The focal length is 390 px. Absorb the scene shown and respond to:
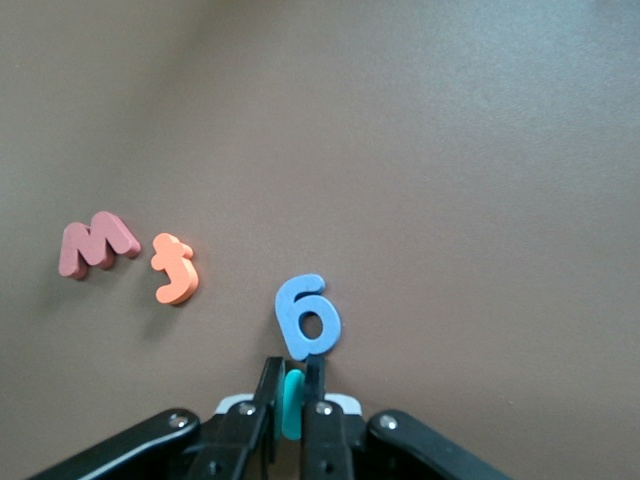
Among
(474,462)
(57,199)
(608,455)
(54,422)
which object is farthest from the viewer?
(57,199)

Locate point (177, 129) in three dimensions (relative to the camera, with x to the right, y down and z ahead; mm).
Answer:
(-72, -56, 192)

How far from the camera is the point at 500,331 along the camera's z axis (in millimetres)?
158

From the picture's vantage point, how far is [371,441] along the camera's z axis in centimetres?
10.9

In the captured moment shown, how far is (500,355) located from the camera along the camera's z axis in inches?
6.15

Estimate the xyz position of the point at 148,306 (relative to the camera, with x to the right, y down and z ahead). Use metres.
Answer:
(-0.078, 0.029, 0.174)

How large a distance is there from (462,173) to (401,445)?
0.392 feet

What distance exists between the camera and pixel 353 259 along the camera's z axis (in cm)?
17.0

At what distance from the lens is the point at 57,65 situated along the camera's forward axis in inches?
8.16

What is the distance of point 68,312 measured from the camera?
6.96 inches

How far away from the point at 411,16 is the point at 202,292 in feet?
0.560

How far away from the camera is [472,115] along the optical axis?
0.181 metres

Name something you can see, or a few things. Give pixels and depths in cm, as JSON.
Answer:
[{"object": "teal letter", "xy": [292, 403], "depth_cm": 15.0}]

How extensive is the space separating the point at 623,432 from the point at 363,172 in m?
0.145

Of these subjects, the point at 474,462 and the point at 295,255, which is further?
the point at 295,255

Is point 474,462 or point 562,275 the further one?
point 562,275

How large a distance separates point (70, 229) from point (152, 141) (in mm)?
56

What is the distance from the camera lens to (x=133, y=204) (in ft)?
0.608
